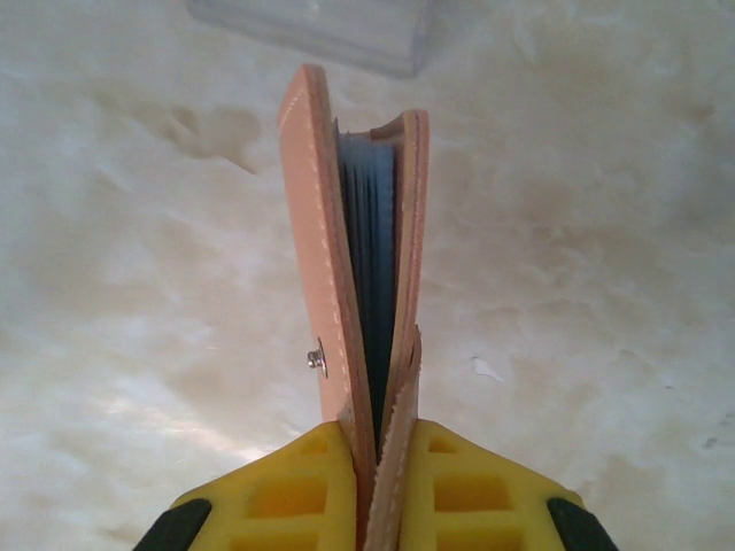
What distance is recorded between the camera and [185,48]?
0.201 m

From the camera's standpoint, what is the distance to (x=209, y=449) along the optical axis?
8.15 inches

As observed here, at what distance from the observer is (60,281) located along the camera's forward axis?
204 mm

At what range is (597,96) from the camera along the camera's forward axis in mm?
204

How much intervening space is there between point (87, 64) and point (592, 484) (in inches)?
11.85

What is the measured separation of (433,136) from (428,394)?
118mm

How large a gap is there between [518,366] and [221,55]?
0.195 m

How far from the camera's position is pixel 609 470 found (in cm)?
21.0

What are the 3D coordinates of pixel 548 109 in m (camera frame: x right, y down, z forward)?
(0.082, -0.078, 0.204)

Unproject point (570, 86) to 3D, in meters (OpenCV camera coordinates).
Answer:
(0.092, -0.088, 0.203)

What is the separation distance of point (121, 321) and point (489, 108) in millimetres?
193

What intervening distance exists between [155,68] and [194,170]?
0.049 m

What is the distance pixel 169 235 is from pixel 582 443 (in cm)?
21.3

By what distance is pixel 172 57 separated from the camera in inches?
7.90

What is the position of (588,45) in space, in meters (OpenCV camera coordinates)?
(0.100, -0.107, 0.203)

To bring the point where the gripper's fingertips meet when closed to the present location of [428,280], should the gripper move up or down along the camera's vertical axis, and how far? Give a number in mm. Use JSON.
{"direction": "up", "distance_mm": 35}

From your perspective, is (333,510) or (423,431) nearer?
(333,510)

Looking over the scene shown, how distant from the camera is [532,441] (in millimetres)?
209

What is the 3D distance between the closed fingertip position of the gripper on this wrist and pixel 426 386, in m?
0.118

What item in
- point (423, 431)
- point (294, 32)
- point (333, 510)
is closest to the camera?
point (333, 510)

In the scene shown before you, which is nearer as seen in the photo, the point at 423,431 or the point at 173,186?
the point at 423,431

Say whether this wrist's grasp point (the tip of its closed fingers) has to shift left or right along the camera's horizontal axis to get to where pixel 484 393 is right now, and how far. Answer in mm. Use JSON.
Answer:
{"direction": "right", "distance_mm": 53}

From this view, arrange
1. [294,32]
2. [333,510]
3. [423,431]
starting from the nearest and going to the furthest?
[333,510]
[423,431]
[294,32]

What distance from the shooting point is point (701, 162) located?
205mm

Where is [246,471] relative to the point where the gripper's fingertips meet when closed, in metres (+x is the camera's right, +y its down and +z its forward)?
(-0.020, -0.005, -0.022)

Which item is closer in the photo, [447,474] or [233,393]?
[447,474]

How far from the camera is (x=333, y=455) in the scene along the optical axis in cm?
7.7
